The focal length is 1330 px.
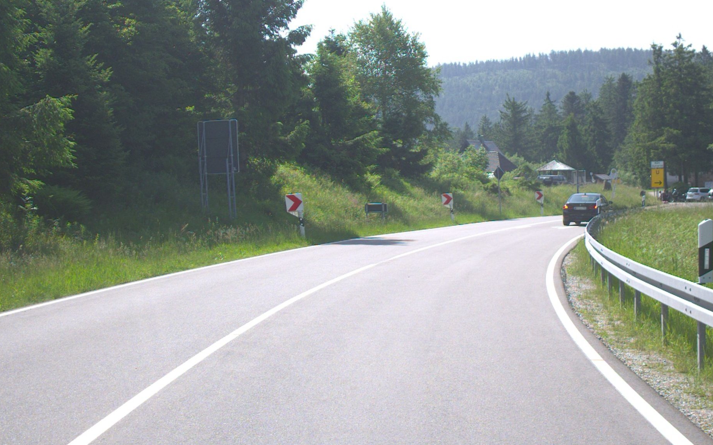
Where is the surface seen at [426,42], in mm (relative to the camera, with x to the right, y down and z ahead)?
(4187, -10776, 79764)

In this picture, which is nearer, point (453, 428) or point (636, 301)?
point (453, 428)

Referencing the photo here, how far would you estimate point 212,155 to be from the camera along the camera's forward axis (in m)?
40.1

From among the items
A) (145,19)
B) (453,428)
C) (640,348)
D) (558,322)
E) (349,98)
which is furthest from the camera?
(349,98)

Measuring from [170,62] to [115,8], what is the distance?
2383mm

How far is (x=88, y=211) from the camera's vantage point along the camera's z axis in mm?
34792

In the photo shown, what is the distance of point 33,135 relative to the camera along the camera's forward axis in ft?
97.2

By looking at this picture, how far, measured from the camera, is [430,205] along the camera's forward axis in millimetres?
65718

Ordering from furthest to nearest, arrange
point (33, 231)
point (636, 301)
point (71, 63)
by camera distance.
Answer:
point (71, 63)
point (33, 231)
point (636, 301)

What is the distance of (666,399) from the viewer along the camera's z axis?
403 inches

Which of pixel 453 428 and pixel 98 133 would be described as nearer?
pixel 453 428

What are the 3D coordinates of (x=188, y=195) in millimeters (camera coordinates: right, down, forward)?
(-5157, -820, 40649)

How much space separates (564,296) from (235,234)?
1913 centimetres

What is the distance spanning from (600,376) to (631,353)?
2.10m

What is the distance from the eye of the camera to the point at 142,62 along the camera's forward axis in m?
44.1

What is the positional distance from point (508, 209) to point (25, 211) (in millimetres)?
47571

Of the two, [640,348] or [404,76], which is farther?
[404,76]

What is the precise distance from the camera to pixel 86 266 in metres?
22.1

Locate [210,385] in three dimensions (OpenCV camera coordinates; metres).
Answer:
(-1.14, 1.27, 10.35)

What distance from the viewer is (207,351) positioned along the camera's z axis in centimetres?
1267

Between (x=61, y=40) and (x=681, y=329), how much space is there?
87.8 feet

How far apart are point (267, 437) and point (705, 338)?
5677 mm

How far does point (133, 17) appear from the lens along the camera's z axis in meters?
41.2
